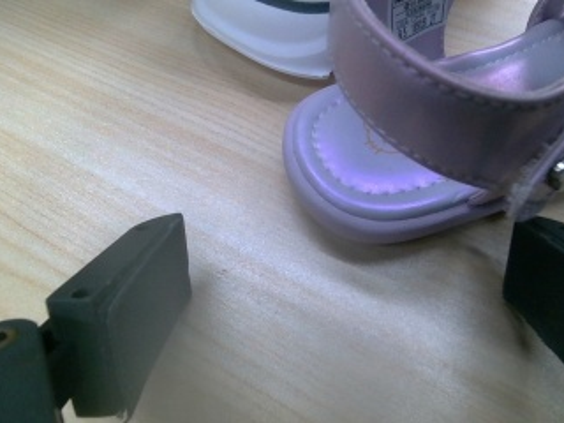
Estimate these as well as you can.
The distance from the camera to pixel (353,71) is 6.8 cm.
The photo places pixel (457,185) at a depth of 9.3 cm.
Between pixel (281,83) and pixel (492,348), the one lying at greater depth is pixel (281,83).
The camera's distance to pixel (356,328) comes out to 9.5 cm.
